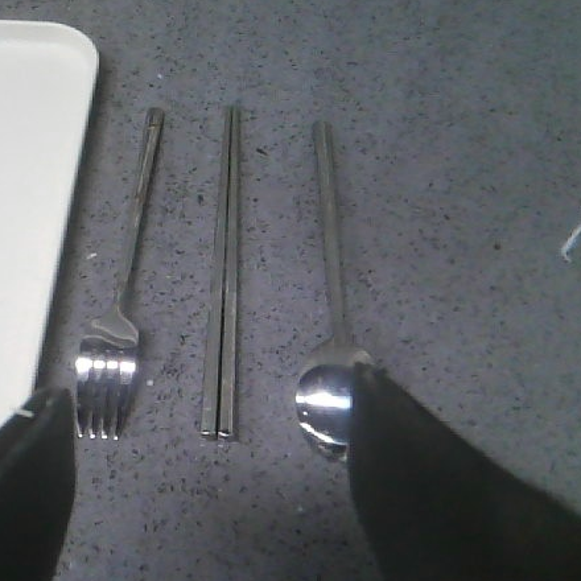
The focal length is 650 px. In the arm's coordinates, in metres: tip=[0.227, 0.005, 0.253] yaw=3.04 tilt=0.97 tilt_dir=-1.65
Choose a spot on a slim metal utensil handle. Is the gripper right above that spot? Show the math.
Slim metal utensil handle: at (152, 127)
Going straight down, the gripper lands at: (233, 575)
Error right in the image ≈ -0.037 m
Error up in the image ≈ 0.221 m
Image right, in the arm's axes = (cos(yaw), sin(yaw)) = (cos(3.04), sin(3.04)) = (-0.995, 0.101)
Image up, in the arm's axes = (-sin(yaw), cos(yaw)) = (-0.101, -0.995)
Move = error right × image right + error up × image up = -0.037 × (-0.995, 0.101) + 0.221 × (-0.101, -0.995) = (0.014, -0.224) m
Goal = tip + move = (0.227, 0.005) + (0.014, -0.224) = (0.241, -0.219) m
Length of the move = √(0.014² + (-0.224)²) = 0.224 m
Lined up (within 0.02 m)? 0.224 ≥ 0.02, so no
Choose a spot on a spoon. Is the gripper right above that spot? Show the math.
Spoon: at (322, 394)
Going straight down, the gripper lands at: (233, 575)
Error right in the image ≈ 0.040 m
Error up in the image ≈ 0.067 m
Image right, in the arm's axes = (cos(yaw), sin(yaw)) = (cos(3.04), sin(3.04)) = (-0.995, 0.101)
Image up, in the arm's axes = (-sin(yaw), cos(yaw)) = (-0.101, -0.995)
Move = error right × image right + error up × image up = 0.040 × (-0.995, 0.101) + 0.067 × (-0.101, -0.995) = (-0.047, -0.063) m
Goal = tip + move = (0.227, 0.005) + (-0.047, -0.063) = (0.180, -0.058) m
Length of the move = √((-0.047)² + (-0.063)²) = 0.079 m
Lined up (within 0.02 m)? 0.079 ≥ 0.02, so no
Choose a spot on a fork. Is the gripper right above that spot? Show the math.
Fork: at (108, 349)
Going straight down, the gripper lands at: (233, 575)
Error right in the image ≈ -0.050 m
Error up in the image ≈ 0.088 m
Image right, in the arm's axes = (cos(yaw), sin(yaw)) = (cos(3.04), sin(3.04)) = (-0.995, 0.101)
Image up, in the arm's axes = (-sin(yaw), cos(yaw)) = (-0.101, -0.995)
Move = error right × image right + error up × image up = -0.050 × (-0.995, 0.101) + 0.088 × (-0.101, -0.995) = (0.041, -0.093) m
Goal = tip + move = (0.227, 0.005) + (0.041, -0.093) = (0.268, -0.088) m
Length of the move = √(0.041² + (-0.093)²) = 0.102 m
Lined up (within 0.02 m)? 0.102 ≥ 0.02, so no
